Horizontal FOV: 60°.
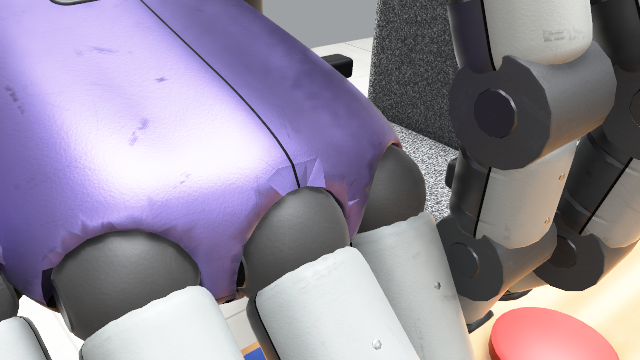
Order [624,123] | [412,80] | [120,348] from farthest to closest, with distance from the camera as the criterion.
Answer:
1. [412,80]
2. [624,123]
3. [120,348]

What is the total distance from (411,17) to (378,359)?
3.821 ft

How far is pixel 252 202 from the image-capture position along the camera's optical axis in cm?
11.7

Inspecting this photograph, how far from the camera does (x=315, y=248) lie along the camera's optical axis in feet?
0.39

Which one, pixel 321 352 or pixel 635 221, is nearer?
pixel 321 352

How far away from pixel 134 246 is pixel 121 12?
0.07 meters

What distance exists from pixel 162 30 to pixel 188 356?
0.284ft

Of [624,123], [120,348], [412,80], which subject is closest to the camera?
[120,348]

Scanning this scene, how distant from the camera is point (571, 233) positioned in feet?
0.52

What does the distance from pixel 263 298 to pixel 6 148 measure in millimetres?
62

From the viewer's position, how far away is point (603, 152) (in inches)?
5.72

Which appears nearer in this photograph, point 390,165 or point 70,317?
point 70,317

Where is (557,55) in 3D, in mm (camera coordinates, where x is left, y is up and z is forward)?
(-50, 26, 117)

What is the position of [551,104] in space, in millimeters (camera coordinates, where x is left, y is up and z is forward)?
(-48, 16, 115)

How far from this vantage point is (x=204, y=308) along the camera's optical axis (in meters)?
0.11

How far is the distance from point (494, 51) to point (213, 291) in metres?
0.08

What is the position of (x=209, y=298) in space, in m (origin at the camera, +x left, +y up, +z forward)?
(0.023, -0.024, 0.114)

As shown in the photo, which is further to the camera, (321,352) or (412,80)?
(412,80)

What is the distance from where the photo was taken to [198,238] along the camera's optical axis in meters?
0.11

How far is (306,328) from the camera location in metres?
0.11

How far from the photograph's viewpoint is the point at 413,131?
50.56 inches

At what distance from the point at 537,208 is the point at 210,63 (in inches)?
3.48

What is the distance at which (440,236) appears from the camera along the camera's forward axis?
155 mm
